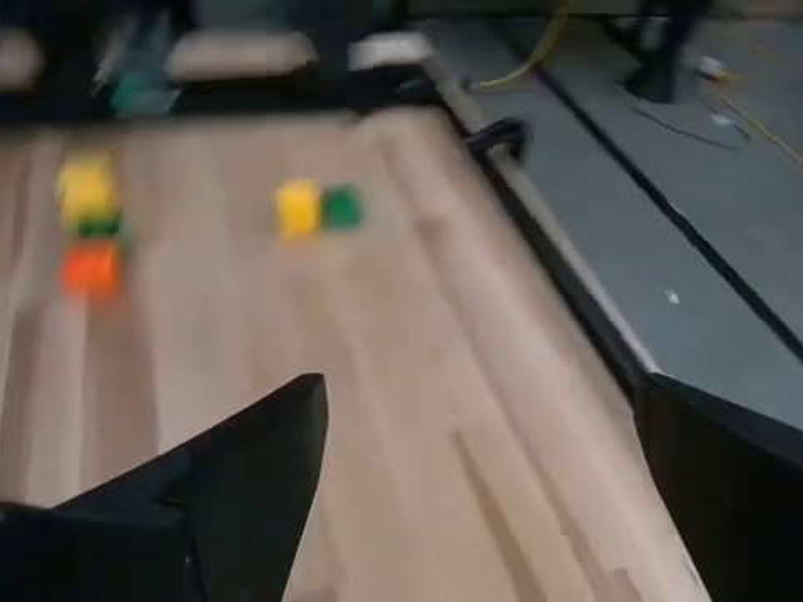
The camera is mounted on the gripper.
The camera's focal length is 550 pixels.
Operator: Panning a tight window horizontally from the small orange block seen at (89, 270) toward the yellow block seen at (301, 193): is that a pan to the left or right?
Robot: Right.
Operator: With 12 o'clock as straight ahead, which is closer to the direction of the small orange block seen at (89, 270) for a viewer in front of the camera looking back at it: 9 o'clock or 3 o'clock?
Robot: 3 o'clock.
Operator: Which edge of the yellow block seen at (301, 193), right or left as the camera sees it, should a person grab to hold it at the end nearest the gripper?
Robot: Right.
